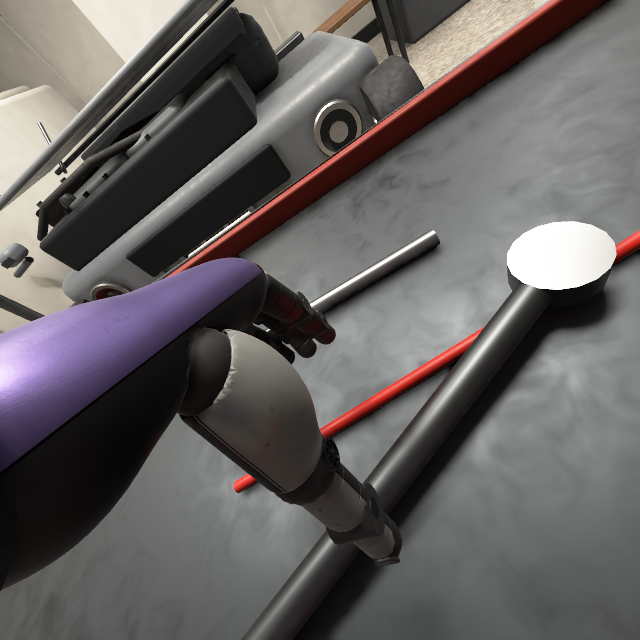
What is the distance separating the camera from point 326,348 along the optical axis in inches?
18.93

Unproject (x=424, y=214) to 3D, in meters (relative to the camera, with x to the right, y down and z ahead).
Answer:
(0.187, -0.189, 0.531)

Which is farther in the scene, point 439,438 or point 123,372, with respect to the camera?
point 439,438

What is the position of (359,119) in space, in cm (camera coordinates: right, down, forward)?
(24.7, -125.2, 185.3)

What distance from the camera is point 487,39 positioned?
262.7 centimetres

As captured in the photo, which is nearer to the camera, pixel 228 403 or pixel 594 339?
pixel 228 403

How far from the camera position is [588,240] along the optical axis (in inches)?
11.91

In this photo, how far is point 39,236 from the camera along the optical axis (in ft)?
7.733

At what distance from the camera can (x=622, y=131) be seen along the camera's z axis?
0.411 metres

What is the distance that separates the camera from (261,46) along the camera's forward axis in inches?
87.13

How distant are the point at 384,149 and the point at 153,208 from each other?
203.0 centimetres

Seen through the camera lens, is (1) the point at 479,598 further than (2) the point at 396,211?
No

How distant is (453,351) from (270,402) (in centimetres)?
28.6

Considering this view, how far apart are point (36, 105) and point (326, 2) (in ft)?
13.890

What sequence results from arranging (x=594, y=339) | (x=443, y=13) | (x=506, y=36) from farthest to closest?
(x=443, y=13)
(x=506, y=36)
(x=594, y=339)

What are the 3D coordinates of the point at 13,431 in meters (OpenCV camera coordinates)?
(-0.069, 0.025, 0.067)

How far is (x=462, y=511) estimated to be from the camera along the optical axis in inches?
11.03

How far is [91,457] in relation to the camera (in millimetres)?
76

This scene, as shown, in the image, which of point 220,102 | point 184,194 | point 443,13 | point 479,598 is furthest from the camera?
point 443,13

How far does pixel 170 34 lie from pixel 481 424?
2.514m

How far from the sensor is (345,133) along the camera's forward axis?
1.883 m

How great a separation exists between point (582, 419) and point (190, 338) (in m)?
0.339

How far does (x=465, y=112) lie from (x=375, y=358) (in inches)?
23.38
